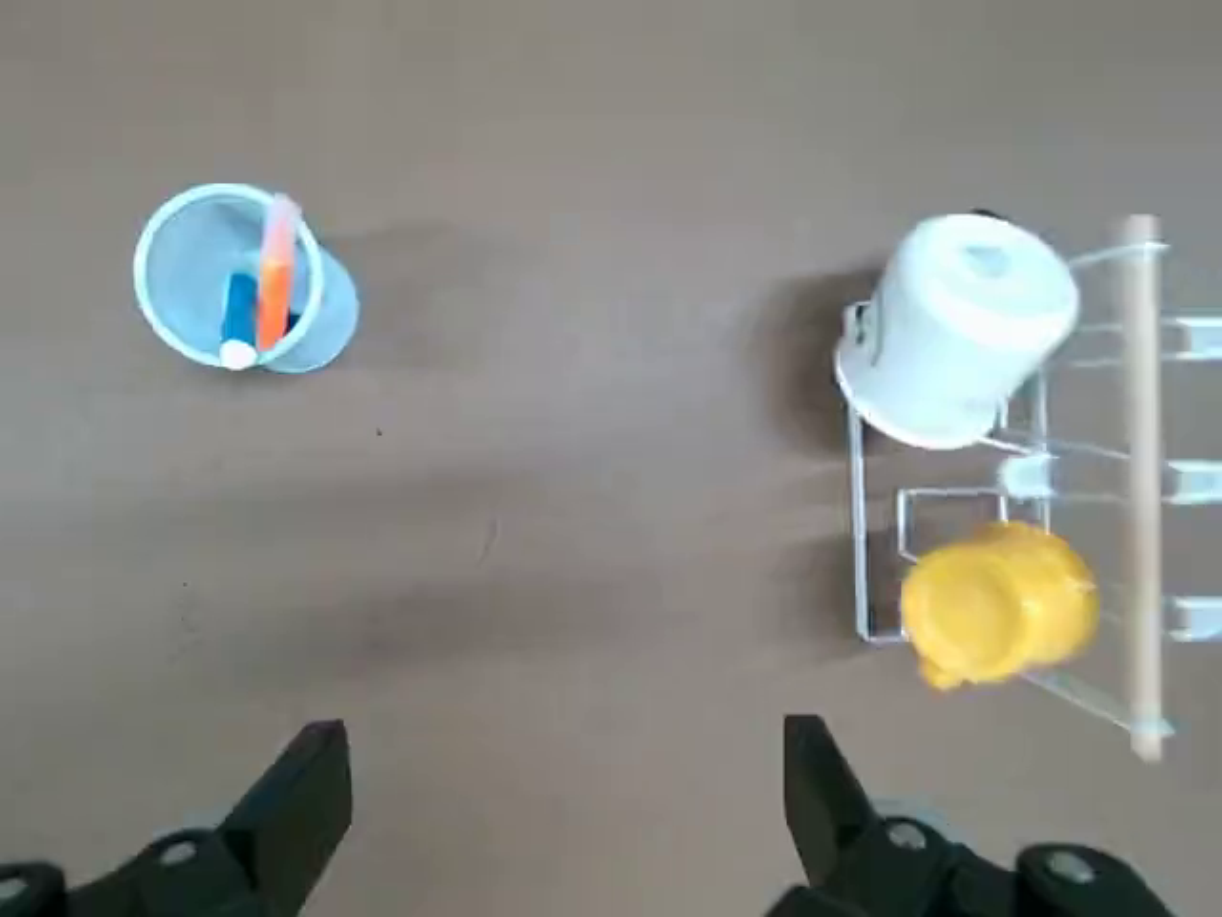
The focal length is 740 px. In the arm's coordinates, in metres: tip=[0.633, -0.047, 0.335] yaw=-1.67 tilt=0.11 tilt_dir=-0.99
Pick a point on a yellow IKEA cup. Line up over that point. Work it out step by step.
Yellow IKEA cup: pixel (999, 602)
Spot straight below the gripper: (559, 522)
Gap right in the picture ≈ 0.204 m
Gap up in the picture ≈ -0.021 m
Picture right, in the arm's axes = (cos(yaw), sin(yaw)) = (cos(-1.67), sin(-1.67)) = (-0.099, -0.995)
Picture up, in the arm's axes = (-sin(yaw), cos(yaw)) = (0.995, -0.099)
Move = gap right × picture right + gap up × picture up = 0.204 × (-0.099, -0.995) + (-0.021) × (0.995, -0.099) = (-0.041, -0.201) m
Target = tip + move = (0.633, -0.047) + (-0.041, -0.201) = (0.592, -0.248) m
Distance to move = √((-0.041)² + (-0.201)²) = 0.205 m
Lined up to begin with (within 0.02 m)? 0.205 ≥ 0.02, so no
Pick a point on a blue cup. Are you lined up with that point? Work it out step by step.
Blue cup: pixel (201, 237)
Spot straight below the gripper: (559, 522)
Gap right in the picture ≈ -0.187 m
Gap up in the picture ≈ 0.162 m
Picture right, in the arm's axes = (cos(yaw), sin(yaw)) = (cos(-1.67), sin(-1.67)) = (-0.099, -0.995)
Picture up, in the arm's axes = (-sin(yaw), cos(yaw)) = (0.995, -0.099)
Move = gap right × picture right + gap up × picture up = -0.187 × (-0.099, -0.995) + 0.162 × (0.995, -0.099) = (0.180, 0.170) m
Target = tip + move = (0.633, -0.047) + (0.180, 0.170) = (0.813, 0.123) m
Distance to move = √(0.180² + 0.170²) = 0.248 m
Lined up (within 0.02 m)? 0.248 ≥ 0.02, so no
